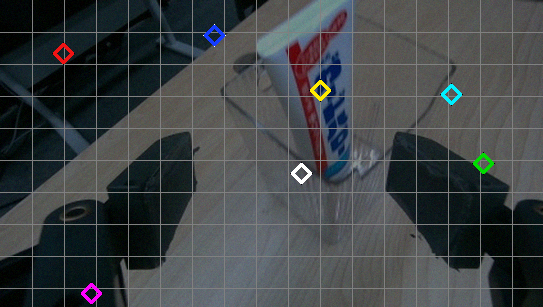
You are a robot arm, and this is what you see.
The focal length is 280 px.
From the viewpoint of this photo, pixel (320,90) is 153 millimeters away.
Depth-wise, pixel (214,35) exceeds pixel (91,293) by 1631 millimeters.
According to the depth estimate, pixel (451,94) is 282 millimeters from the camera.
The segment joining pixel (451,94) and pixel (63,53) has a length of 1568 millimeters.
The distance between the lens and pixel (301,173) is 147 millimeters.
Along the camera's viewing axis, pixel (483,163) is 232 millimeters out.
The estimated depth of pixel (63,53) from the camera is 1273 millimeters.
